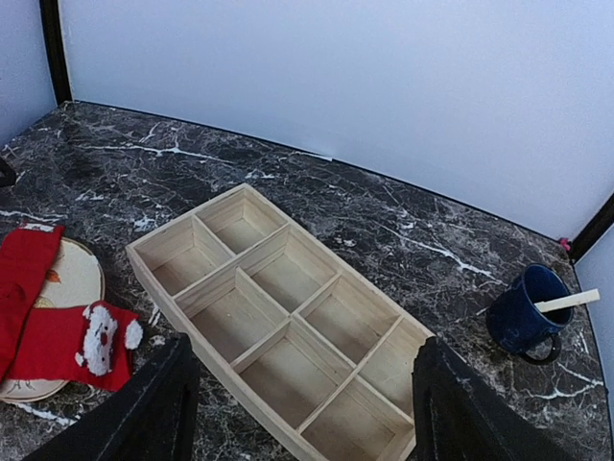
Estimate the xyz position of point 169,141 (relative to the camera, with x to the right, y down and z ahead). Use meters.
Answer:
(-0.214, -0.149, 0.507)

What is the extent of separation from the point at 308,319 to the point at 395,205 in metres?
0.25

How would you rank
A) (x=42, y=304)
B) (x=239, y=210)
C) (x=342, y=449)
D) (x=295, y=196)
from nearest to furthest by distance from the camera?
(x=342, y=449), (x=42, y=304), (x=239, y=210), (x=295, y=196)

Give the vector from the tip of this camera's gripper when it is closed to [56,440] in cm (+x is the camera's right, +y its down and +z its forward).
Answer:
(-4.0, 0.4, -4.5)

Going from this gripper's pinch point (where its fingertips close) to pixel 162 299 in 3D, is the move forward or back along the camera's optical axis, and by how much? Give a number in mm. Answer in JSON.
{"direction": "forward", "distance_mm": 187}

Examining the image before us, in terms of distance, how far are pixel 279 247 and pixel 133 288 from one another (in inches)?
6.62

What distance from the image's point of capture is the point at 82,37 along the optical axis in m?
0.50

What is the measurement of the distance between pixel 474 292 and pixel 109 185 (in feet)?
1.74

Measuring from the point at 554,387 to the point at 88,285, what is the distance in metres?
0.57

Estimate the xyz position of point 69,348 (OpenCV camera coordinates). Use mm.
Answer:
(-202, 103, 231)

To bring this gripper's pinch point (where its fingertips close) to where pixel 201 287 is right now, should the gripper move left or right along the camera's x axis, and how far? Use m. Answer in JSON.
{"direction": "left", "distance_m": 0.088}

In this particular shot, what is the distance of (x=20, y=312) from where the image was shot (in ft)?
0.82

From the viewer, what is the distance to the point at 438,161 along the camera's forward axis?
51.9 centimetres

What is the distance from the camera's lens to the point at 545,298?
33.5 centimetres

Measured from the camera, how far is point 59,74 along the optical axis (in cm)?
54.3

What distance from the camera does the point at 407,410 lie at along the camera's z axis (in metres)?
0.28

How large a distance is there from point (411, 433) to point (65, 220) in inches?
18.12

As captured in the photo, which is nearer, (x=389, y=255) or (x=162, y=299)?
(x=162, y=299)

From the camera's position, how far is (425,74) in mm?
428

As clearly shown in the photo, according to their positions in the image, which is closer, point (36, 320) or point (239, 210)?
point (36, 320)

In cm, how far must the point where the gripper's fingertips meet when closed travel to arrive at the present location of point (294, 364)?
23.6

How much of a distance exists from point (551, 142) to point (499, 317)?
1.066 ft

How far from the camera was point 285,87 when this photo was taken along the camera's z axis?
19.73 inches

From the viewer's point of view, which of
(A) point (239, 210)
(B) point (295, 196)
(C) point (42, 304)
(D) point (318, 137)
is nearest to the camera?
(C) point (42, 304)

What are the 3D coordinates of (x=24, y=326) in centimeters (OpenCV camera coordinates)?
(-27.6, 9.6, 24.3)

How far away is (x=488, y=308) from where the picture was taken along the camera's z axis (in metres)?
0.38

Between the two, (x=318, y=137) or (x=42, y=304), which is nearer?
(x=42, y=304)
